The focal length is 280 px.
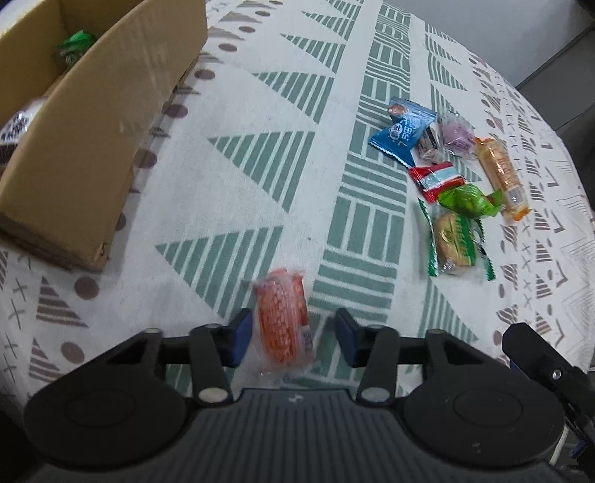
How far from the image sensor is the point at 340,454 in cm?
4.0

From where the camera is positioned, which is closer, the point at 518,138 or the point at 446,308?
the point at 446,308

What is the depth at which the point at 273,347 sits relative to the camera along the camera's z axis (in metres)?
0.148

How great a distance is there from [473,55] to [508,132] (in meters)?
0.200

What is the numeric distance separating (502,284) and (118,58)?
0.340 m

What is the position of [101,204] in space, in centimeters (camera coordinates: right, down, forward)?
(-9.9, -2.3, 11.7)

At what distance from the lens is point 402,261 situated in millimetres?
188

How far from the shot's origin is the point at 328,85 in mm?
224

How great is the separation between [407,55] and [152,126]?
1.062 ft

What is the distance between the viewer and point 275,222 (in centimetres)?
17.4

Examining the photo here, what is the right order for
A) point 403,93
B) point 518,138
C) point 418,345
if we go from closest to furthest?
point 418,345
point 403,93
point 518,138

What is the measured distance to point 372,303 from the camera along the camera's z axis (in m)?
0.174

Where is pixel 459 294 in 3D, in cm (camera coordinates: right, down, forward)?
(13.5, 3.8, 19.6)

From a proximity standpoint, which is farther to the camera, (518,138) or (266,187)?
(518,138)

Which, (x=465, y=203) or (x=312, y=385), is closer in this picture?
(x=312, y=385)

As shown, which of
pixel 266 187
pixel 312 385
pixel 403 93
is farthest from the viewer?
pixel 403 93

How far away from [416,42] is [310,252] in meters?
0.377

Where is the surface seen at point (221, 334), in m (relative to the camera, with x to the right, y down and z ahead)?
(-0.030, 0.035, 0.107)

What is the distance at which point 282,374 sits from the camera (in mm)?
151

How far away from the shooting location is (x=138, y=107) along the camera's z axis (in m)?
0.124

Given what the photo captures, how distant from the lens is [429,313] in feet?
0.598

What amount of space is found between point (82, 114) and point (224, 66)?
0.159 m

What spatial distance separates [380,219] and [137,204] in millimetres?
168
